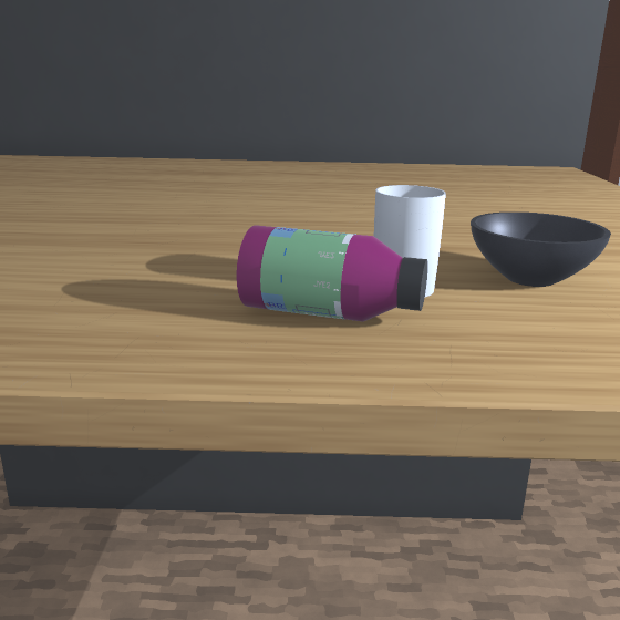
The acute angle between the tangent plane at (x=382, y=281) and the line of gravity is 14°.
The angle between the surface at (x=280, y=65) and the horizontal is 90°.
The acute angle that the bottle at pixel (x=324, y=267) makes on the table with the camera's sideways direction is 17°.
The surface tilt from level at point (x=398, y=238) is 89°.
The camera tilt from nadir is 69°.
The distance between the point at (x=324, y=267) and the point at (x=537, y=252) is 15.0 cm.
